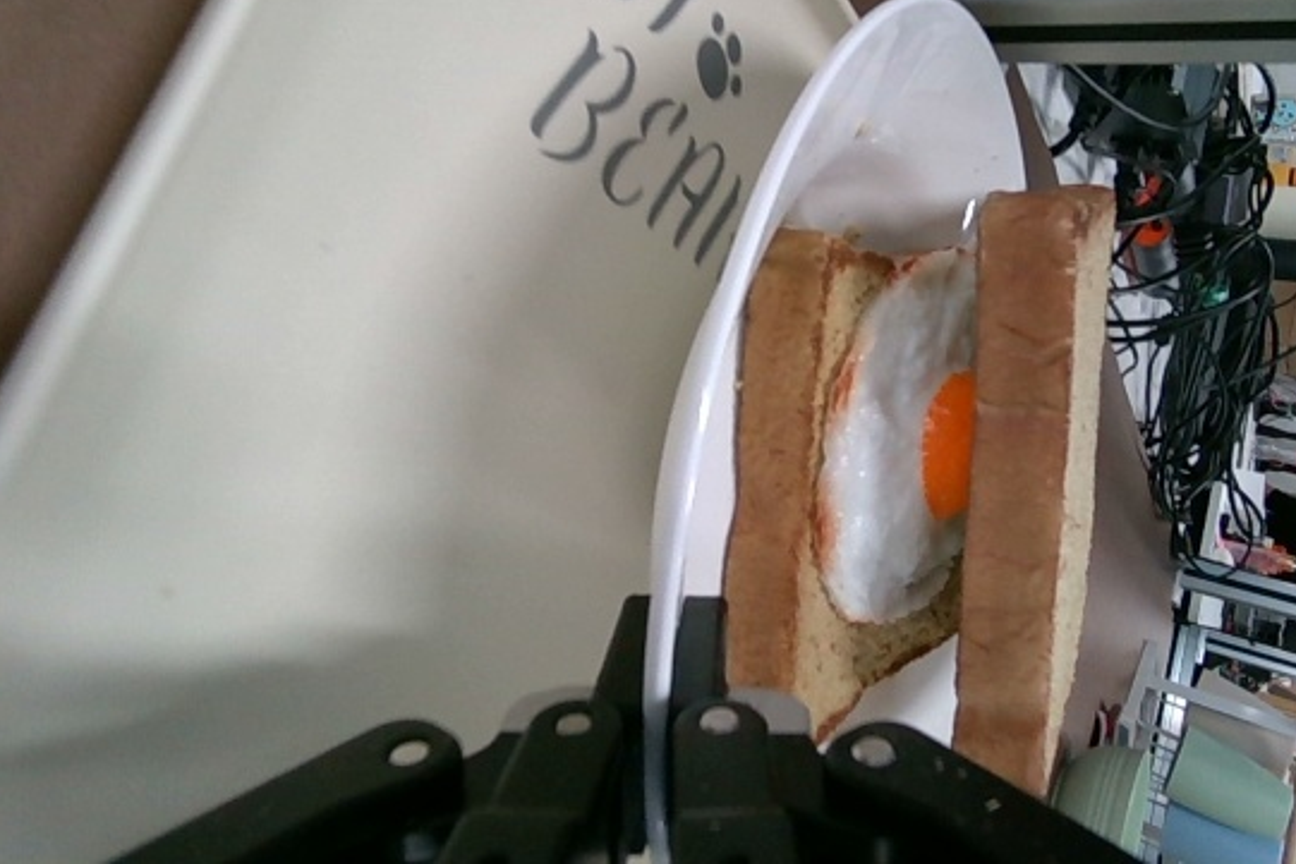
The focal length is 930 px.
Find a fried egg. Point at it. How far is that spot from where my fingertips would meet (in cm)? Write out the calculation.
Where the fingertips would meet: at (670, 650), depth ≈ 16.4 cm
Fried egg: at (894, 482), depth ≈ 20.1 cm
Forward = object depth - fingertip depth = 20.1 - 16.4 = 3.7 cm
Right of the fingertips ≈ 4.6 cm
Down from the fingertips ≈ -2.3 cm
Distance = √(forward² + right² + down²) = √(3.7² + 4.6² + (-2.3)²) = 6.3 cm
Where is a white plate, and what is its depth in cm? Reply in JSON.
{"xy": [899, 135], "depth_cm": 22.2}
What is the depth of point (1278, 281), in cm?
92.5
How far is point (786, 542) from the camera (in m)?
0.185
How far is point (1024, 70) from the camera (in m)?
0.432
